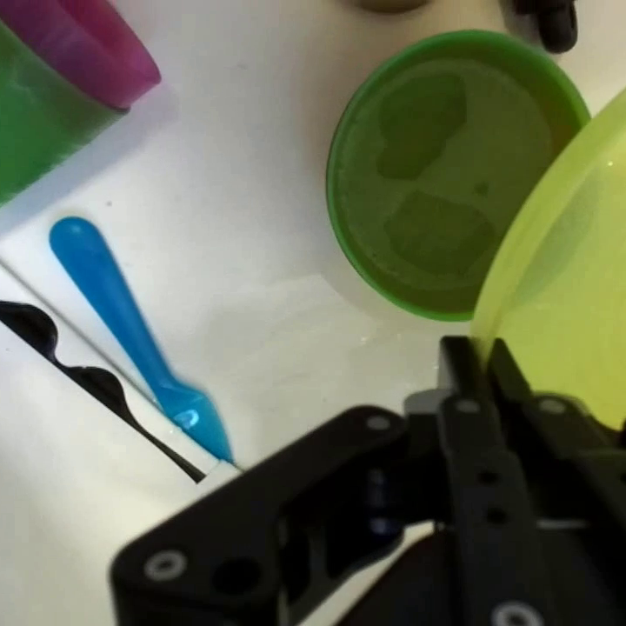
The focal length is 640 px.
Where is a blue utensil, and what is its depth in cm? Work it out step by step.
Position in the image: (80, 249)
Opposite edges: (62, 220), (221, 459)
Size in pixels = sqrt((221 - 62)**2 + (459 - 220)**2) = 287 px
Real size ~ 14.1 cm
Distance from the camera = focal length * real size / size in pixels = 640 * 14.1 / 287 = 31.4 cm
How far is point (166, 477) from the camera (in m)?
0.332
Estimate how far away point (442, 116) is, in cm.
27.9
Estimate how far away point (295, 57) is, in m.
0.288
